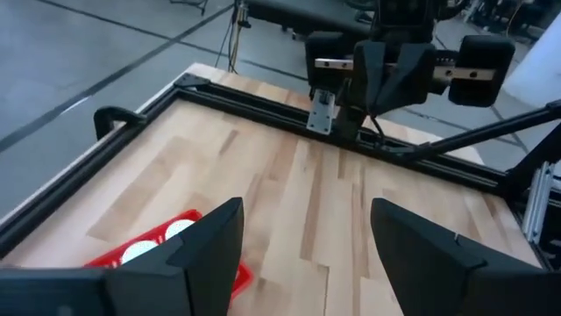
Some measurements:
Along where the gripper points, the separation between its tips and the red basket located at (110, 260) is 13.1 cm.
The sideways correction needed to align the end effector with the red basket is 18.1 cm to the left.
In the wrist camera image, the vertical offset of the red basket from the gripper's pointing line is 13.2 cm down.
